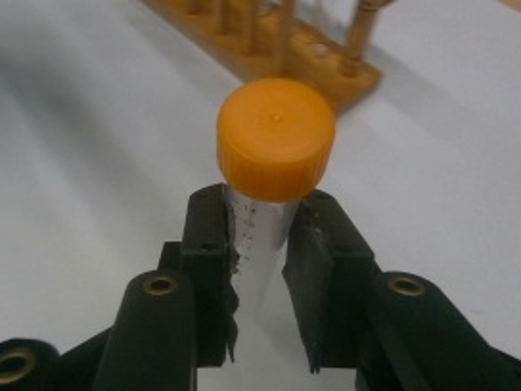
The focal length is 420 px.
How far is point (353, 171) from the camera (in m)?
0.253
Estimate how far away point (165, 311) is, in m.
0.065
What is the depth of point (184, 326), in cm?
6.1
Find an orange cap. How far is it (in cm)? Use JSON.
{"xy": [276, 115], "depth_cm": 5.8}
